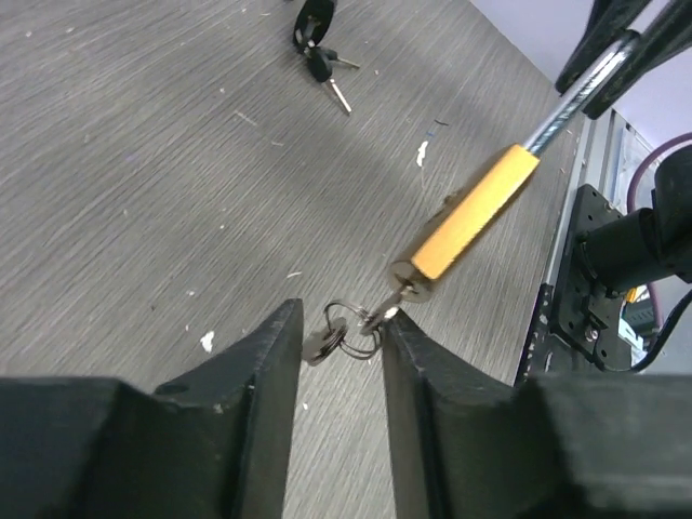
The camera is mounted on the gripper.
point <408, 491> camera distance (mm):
84
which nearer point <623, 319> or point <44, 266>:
point <44, 266>
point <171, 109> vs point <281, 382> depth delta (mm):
163
